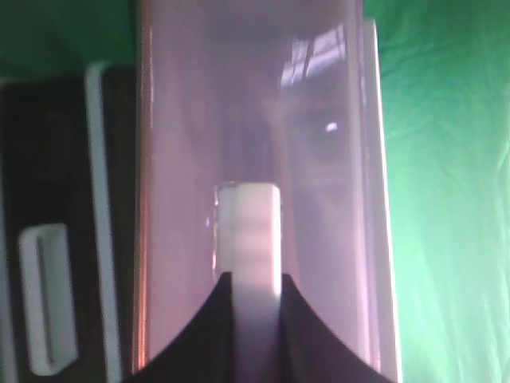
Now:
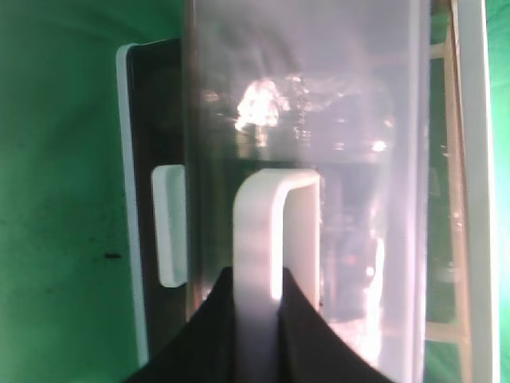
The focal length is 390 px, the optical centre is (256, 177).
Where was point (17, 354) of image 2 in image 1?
out of view
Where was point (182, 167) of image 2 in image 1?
[63, 226]
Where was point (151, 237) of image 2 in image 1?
[25, 311]
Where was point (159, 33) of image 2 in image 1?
[48, 68]
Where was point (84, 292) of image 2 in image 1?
out of view
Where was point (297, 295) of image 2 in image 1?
on the gripper
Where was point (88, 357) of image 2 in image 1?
out of view
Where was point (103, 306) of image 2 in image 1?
out of view
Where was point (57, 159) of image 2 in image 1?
out of view
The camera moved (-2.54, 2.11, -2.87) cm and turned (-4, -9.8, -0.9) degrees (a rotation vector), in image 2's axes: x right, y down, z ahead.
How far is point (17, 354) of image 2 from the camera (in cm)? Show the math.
In image 1: out of view, so can't triangulate
Depth by eye ≈ 25.5 cm
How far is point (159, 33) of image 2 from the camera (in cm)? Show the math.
In image 1: (48, 68)
Lens distortion: small
Without the rotation = (48, 68) rotated by (4, 9.8, 0.9) degrees = (126, 44)
Disparity in x = 126 − 159 = -33 px
Pixels from centre = 126 − 256 = -130 px
Depth = (focal length × move right − pixels from centre × move ahead) ÷ disparity = (390 × (-2.54) − (-130) × (-2.87)) ÷ (-33) = (-990.6 − 373.1) ÷ (-33) = -1363.7 ÷ (-33) = 41.3 cm
